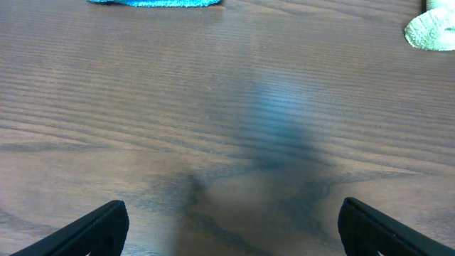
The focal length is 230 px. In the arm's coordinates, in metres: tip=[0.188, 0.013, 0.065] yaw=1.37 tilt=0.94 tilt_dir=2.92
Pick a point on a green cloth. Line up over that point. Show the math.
Green cloth: pixel (430, 29)
Spot straight below the gripper: (224, 225)
Offset right in the picture ≈ 0.210 m
Offset up in the picture ≈ 0.189 m
Picture right, in the arm's axes = (cos(yaw), sin(yaw)) = (cos(1.37), sin(1.37)) = (0.199, 0.980)
Picture up, in the arm's axes = (-sin(yaw), cos(yaw)) = (-0.980, 0.199)
Move = offset right * picture right + offset up * picture up = 0.210 * (0.199, 0.980) + 0.189 * (-0.980, 0.199) = (-0.143, 0.243) m
Goal = tip + move = (0.188, 0.013) + (-0.143, 0.243) = (0.045, 0.256) m
Length of the move = sqrt((-0.143)^2 + 0.243^2) = 0.282 m
Lined up to begin with (within 0.02 m)? 0.282 >= 0.02, so no
